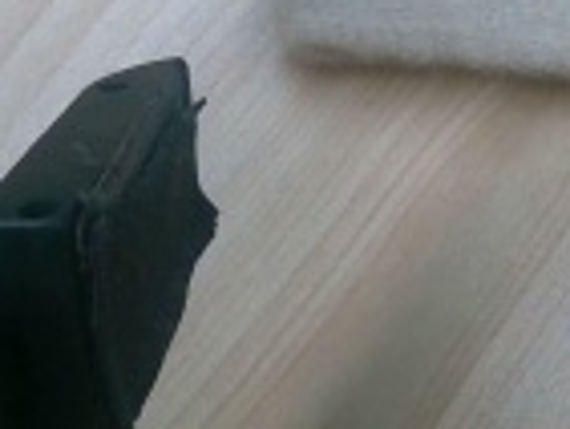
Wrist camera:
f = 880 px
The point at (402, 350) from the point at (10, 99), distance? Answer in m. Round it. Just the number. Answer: 0.09
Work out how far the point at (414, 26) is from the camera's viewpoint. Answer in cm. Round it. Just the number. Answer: 16
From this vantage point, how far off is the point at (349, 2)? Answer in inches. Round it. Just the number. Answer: 6
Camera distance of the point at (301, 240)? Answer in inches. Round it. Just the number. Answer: 6
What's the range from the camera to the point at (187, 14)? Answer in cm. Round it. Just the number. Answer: 17
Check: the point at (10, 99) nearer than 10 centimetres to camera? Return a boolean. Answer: False
